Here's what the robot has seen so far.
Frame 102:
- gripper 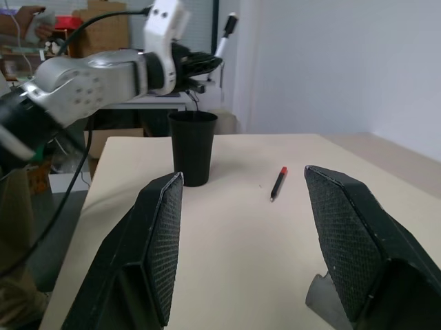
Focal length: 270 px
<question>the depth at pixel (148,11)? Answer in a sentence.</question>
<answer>Pixel (148,11) is at a depth of 33.6 cm.</answer>
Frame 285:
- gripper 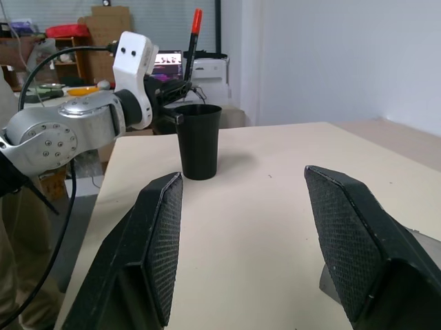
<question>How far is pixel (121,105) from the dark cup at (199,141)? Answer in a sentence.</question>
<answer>The actual distance between pixel (121,105) and the dark cup at (199,141) is close to 13.1 cm.</answer>
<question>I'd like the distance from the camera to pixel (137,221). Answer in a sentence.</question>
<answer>From the viewpoint of this photo, pixel (137,221) is 6.7 cm away.</answer>
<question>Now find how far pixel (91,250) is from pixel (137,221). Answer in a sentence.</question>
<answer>The distance of pixel (137,221) from pixel (91,250) is about 27.4 cm.</answer>
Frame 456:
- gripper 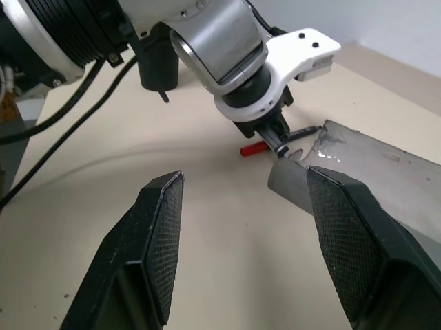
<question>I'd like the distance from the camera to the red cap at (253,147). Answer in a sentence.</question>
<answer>From the lens, the red cap at (253,147) is about 30.0 cm away.</answer>
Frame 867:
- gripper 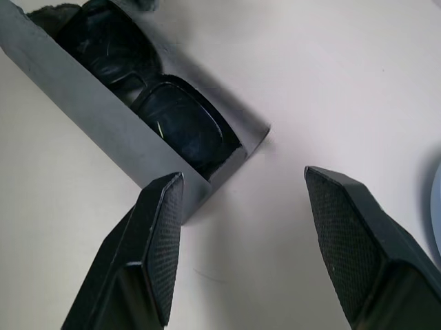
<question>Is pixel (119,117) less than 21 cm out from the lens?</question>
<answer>Yes.</answer>
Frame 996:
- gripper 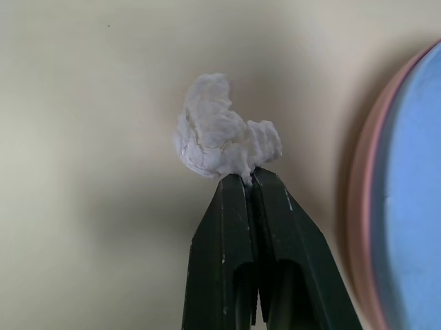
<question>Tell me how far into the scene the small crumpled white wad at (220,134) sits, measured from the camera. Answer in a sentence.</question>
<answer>The camera is separated from the small crumpled white wad at (220,134) by 9.2 cm.</answer>
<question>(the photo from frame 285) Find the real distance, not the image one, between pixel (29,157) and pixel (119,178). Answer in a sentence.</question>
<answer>Between pixel (29,157) and pixel (119,178), the distance is 20.9 cm.</answer>
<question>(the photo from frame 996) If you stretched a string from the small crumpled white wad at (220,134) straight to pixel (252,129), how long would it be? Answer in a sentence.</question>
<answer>The direct distance between the small crumpled white wad at (220,134) and pixel (252,129) works out to 1.2 cm.</answer>
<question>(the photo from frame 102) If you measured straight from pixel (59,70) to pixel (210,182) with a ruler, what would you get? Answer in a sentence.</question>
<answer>The 3D distance between pixel (59,70) and pixel (210,182) comes to 28.4 cm.</answer>
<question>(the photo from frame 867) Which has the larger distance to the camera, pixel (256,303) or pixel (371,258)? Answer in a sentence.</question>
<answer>Seen from the camera, of pixel (256,303) and pixel (371,258) the further one is pixel (256,303).</answer>
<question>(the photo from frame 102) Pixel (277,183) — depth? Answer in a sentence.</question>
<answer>The distance from the camera to pixel (277,183) is 46.6 cm.</answer>
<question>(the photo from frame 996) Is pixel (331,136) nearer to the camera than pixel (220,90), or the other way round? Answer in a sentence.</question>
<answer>For pixel (220,90) versus pixel (331,136), closer to the camera is pixel (220,90).</answer>
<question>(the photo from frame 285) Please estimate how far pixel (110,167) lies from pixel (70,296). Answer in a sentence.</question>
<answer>The direct distance between pixel (110,167) and pixel (70,296) works out to 30.0 cm.</answer>
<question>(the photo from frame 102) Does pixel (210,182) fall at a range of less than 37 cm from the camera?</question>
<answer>No.</answer>
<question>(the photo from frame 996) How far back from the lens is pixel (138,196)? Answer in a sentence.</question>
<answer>Looking through the camera, pixel (138,196) is about 9.7 cm away.</answer>
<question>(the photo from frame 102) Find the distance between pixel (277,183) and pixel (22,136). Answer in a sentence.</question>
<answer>Measured in 3D, the distance from pixel (277,183) to pixel (22,136) is 36.3 cm.</answer>
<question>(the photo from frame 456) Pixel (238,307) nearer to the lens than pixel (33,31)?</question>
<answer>No.</answer>
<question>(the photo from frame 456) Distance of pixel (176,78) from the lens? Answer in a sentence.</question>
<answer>The estimated depth of pixel (176,78) from the camera is 42.4 cm.</answer>
